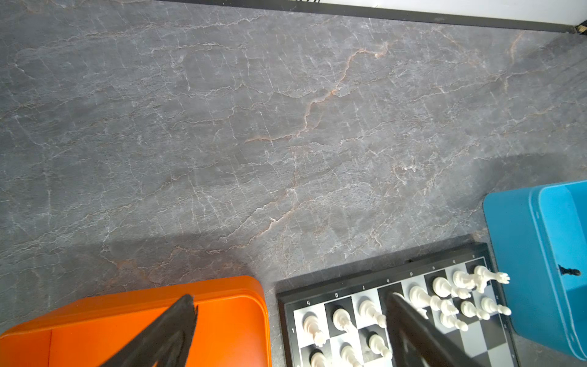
sideways move to the orange tray at (231, 317) - Left: 5.8 cm
the orange tray at (231, 317) along-axis distance ahead of gripper - 6.8 cm
shift to point the fingers at the board at (486, 343) - Right: 23.2 cm / down: 17.6 cm
required lateral move for the blue tray at (514, 254) - Right
